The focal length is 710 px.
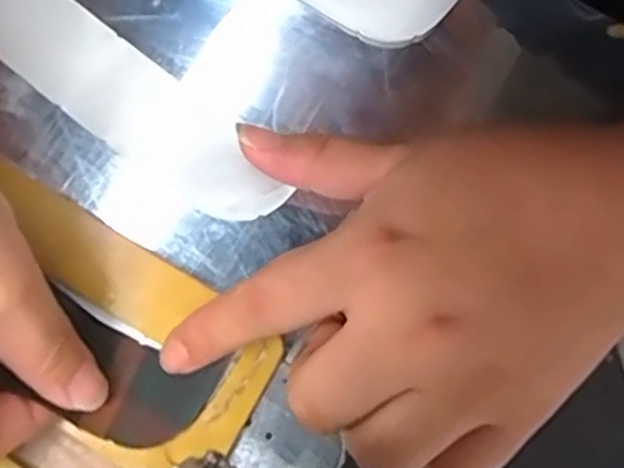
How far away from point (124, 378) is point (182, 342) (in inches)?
1.28

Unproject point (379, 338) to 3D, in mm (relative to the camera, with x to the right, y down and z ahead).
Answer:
(20, 30, 223)

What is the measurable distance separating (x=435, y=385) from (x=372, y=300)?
31 millimetres

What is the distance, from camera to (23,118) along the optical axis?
11.41 inches

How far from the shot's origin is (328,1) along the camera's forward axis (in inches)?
11.61

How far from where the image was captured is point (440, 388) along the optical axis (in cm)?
22.5

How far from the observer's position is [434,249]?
219mm

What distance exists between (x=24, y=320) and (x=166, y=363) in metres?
0.058

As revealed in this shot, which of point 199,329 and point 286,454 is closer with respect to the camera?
point 199,329

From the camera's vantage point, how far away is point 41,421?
0.257 metres

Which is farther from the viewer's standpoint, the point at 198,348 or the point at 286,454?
the point at 286,454

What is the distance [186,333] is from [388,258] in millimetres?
81

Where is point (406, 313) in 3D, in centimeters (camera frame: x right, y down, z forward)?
(2.8, 2.3, 22.0)

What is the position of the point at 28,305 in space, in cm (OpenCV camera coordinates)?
(-8.9, 2.2, 22.4)

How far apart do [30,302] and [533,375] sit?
0.155 metres

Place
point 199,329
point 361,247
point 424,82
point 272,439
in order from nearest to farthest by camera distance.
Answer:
point 361,247 < point 199,329 < point 272,439 < point 424,82

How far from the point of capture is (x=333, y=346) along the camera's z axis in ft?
0.761

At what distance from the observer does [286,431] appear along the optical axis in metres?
0.285

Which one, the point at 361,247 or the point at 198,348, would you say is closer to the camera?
the point at 361,247

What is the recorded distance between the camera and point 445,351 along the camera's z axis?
0.723ft

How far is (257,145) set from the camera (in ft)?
0.843

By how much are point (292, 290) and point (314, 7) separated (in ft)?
0.434

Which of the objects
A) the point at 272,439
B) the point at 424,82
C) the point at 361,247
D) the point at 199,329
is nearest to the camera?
the point at 361,247
